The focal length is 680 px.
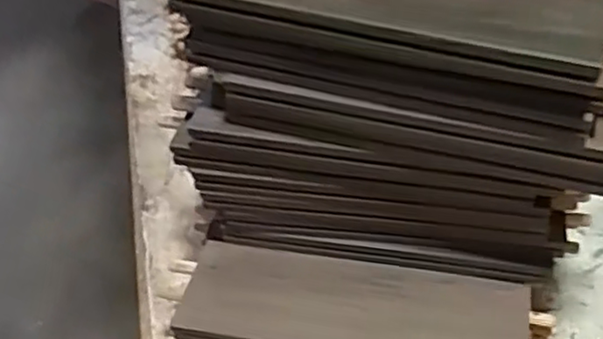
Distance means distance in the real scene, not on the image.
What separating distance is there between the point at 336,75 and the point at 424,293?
0.15 m

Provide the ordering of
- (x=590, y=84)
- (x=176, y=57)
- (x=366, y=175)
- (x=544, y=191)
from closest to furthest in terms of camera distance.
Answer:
(x=590, y=84) < (x=544, y=191) < (x=366, y=175) < (x=176, y=57)

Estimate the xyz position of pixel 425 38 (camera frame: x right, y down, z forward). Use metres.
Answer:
(0.053, -0.056, 0.292)

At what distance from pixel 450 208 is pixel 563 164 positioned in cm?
8.0

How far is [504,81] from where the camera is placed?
294mm

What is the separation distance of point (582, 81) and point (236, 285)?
240mm

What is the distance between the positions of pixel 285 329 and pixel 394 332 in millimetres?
62

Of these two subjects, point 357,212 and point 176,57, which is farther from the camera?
point 176,57

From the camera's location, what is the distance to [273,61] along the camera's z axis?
0.34 metres

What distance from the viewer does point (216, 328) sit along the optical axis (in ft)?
1.30

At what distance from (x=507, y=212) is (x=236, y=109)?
15.7cm

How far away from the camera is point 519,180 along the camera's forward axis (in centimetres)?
33.6

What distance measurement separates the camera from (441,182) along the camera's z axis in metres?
0.36

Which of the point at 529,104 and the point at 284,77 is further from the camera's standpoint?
the point at 284,77

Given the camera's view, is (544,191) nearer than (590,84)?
No

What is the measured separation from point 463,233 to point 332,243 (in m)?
0.08

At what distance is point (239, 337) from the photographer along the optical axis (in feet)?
1.29

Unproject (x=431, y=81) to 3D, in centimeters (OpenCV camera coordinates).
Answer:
(5.9, -4.0, 31.2)

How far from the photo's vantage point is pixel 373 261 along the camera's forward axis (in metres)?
0.42

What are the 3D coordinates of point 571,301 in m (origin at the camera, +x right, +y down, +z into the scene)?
(0.189, 0.092, 0.456)

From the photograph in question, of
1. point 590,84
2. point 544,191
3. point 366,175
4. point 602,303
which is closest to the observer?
point 590,84

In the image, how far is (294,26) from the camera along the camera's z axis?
321 mm

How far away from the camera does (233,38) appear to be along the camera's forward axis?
34.2cm
